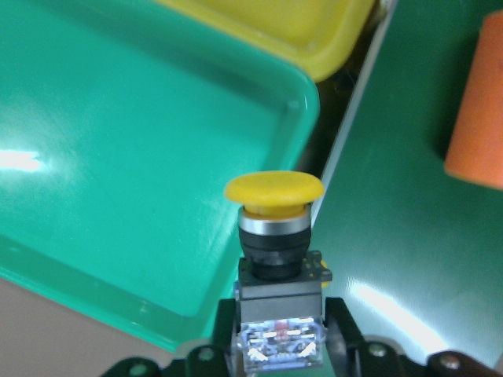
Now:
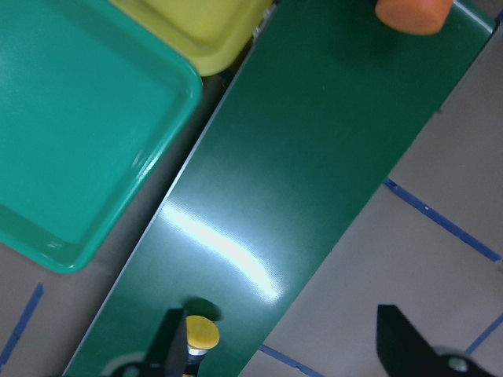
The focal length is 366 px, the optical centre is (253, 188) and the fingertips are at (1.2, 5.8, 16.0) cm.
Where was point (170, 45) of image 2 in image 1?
[271, 51]
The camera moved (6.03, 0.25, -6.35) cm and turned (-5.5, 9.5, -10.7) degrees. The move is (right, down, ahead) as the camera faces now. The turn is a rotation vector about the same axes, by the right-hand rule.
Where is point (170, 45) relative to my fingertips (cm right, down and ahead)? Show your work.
Match in image 1: (271, 51)
Lens distortion: small
With the camera's turn undone = (271, 51) rotated by (5.5, -9.5, 10.7) degrees = (240, 10)
Shift in x = 240 − 170 = 70 px
Pixels from centre = 240 − 253 = -13 px
Depth = (focal length × move right − pixels from centre × move ahead) / shift = (366 × 6.03 − (-13) × (-6.35)) / 70 = (2206.98 − 82.55) / 70 = 2124.43 / 70 = 30.3 cm
Right of the camera = (x − centre x) × depth / focal length = (170 − 253) × 30.3 / 366 = -6.9 cm
Down from the camera = (y − centre y) × depth / focal length = (45 − 188) × 30.3 / 366 = -11.8 cm
From the fingertips = (right, down, depth) − fingertips = (-6.9, -11.8, 30.3) − (1.2, 5.8, 16.0) = (-8.1, -17.6, 14.3) cm
Would closing now pinch that exact spot? no
